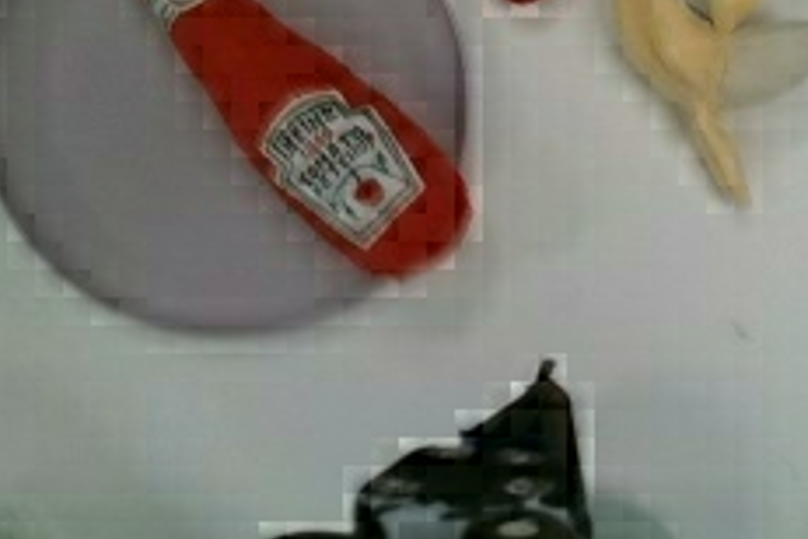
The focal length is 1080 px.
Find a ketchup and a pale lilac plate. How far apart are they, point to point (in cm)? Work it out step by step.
Ketchup: at (295, 127), depth: about 48.6 cm
Pale lilac plate: at (106, 204), depth: about 52.3 cm
Difference across the image: about 10.4 cm
Depth difference = 52.3 - 48.6 = 3.7 cm
Straight-line distance = sqrt(difference across the image^2 + depth difference^2) = sqrt(10.4^2 + 3.7^2) = 11.0 cm
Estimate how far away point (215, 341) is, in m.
0.538
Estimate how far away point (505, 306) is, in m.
0.545
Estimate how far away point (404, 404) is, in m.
0.545
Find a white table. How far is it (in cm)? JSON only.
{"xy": [806, 257], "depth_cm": 55.8}
